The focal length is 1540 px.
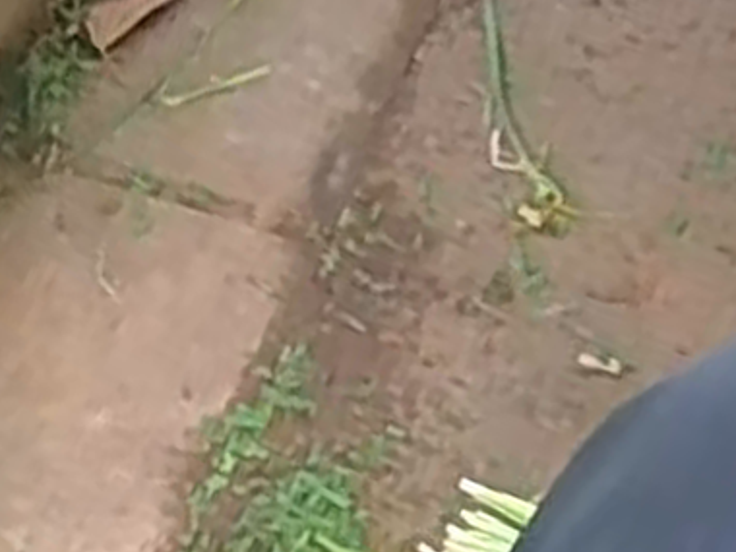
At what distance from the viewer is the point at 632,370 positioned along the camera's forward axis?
875 millimetres

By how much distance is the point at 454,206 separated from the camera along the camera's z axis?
0.953 metres

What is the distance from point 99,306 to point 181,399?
3.08 inches

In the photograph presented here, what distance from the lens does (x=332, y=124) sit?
989 mm

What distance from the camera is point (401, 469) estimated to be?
83.1cm

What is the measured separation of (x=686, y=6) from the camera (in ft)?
3.537

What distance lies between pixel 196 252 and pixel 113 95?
5.41 inches

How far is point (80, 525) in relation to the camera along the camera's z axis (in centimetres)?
79.2

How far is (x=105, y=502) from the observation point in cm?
80.0

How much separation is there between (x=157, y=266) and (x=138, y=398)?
0.096 meters

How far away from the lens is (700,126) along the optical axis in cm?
100.8

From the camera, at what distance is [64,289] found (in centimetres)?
88.2

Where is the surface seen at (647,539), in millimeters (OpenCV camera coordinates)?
(62, 58, 353)

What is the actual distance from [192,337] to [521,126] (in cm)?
26.4

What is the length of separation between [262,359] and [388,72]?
24.5cm

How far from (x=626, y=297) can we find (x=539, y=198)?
3.31 inches

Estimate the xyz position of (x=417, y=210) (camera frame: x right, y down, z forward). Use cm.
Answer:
(2.9, -4.0, 94.7)

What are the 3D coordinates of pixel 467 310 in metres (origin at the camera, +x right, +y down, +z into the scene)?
(0.057, 0.020, 0.904)
